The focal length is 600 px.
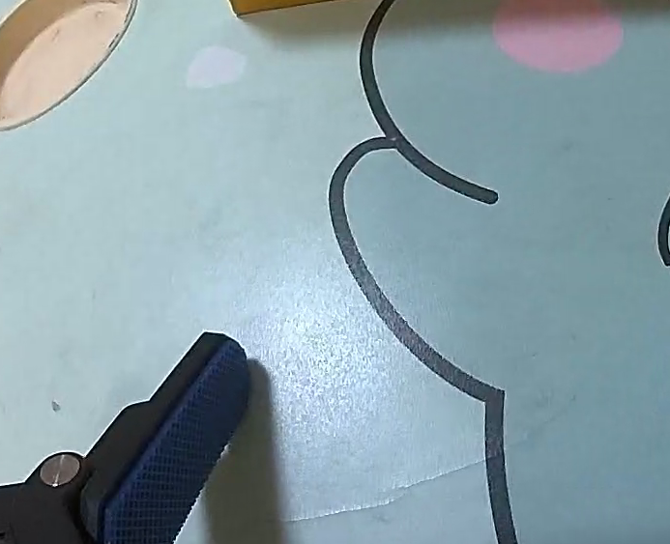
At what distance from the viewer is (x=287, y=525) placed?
110 mm

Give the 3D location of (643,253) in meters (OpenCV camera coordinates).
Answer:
(0.065, -0.003, 0.114)

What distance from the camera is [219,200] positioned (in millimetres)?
144

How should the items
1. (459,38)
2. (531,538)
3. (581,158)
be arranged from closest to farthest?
(531,538)
(581,158)
(459,38)

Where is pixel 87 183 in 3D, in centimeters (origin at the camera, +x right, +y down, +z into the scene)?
(-7.1, -2.2, 15.7)

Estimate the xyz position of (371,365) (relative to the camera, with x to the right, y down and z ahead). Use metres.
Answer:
(0.007, 0.019, 0.119)

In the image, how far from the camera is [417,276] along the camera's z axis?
125 mm

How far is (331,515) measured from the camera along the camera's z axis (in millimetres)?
109

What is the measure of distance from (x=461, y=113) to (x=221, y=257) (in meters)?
0.07

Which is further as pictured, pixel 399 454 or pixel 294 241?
pixel 294 241

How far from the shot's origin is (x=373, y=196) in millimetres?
135

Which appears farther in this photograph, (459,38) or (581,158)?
(459,38)

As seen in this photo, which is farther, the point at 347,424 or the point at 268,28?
the point at 268,28

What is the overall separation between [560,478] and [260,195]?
0.299 feet

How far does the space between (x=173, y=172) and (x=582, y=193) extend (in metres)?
0.10

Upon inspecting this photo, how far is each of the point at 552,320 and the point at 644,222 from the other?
31 mm

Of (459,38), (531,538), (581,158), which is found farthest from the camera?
(459,38)

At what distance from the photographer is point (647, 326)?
108 mm

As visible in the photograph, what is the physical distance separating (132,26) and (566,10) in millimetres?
141

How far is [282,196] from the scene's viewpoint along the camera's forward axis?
140 millimetres

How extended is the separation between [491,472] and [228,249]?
0.246 feet

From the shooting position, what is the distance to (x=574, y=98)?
5.24 inches

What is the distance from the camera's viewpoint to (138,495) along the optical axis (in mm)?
80
